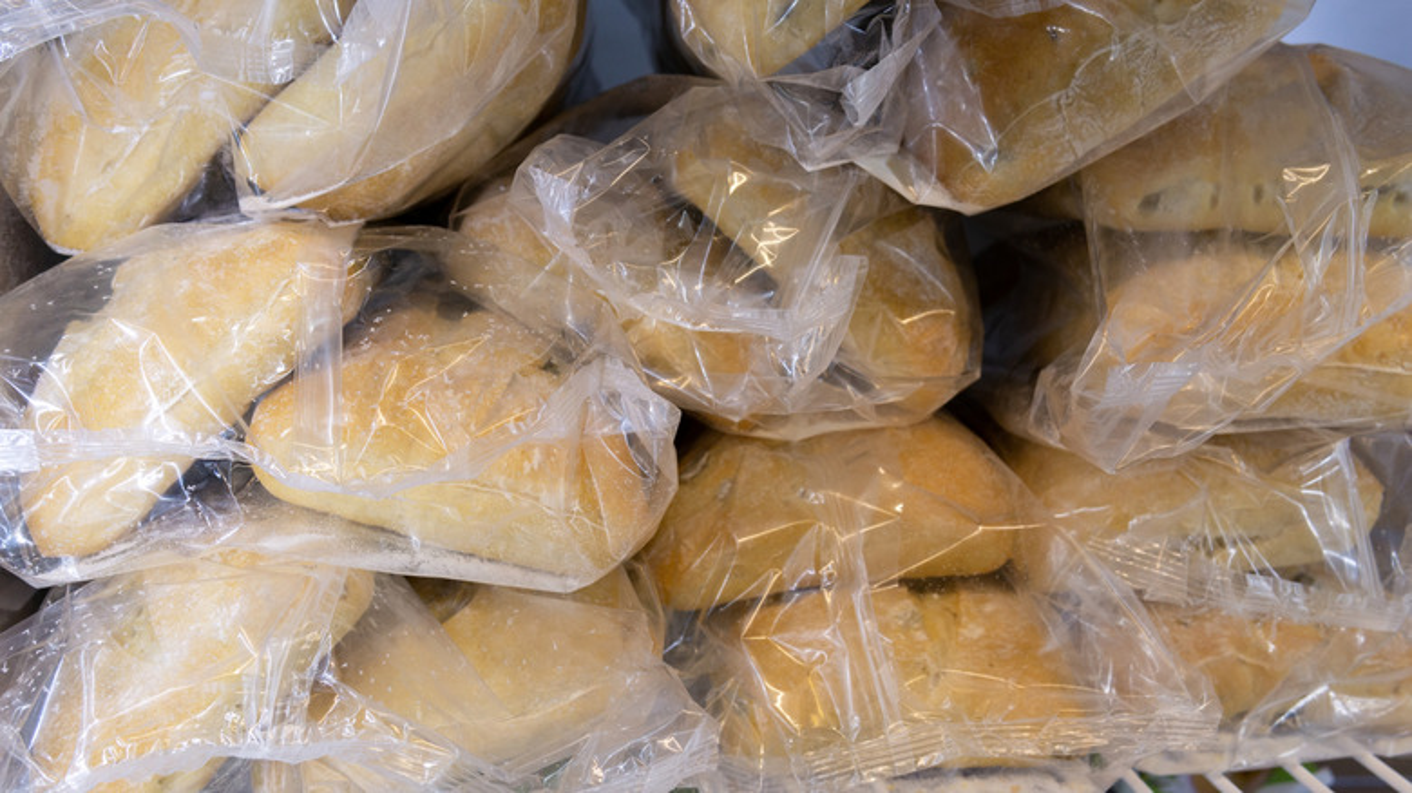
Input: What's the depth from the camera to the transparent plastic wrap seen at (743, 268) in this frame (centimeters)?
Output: roughly 50.3 cm
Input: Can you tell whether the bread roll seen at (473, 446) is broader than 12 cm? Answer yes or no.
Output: no
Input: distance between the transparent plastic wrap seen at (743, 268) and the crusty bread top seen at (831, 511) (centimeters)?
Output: roughly 12.3 cm
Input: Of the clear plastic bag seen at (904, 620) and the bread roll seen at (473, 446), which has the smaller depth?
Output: the bread roll
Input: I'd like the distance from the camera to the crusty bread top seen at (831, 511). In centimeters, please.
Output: roughly 55.6 cm
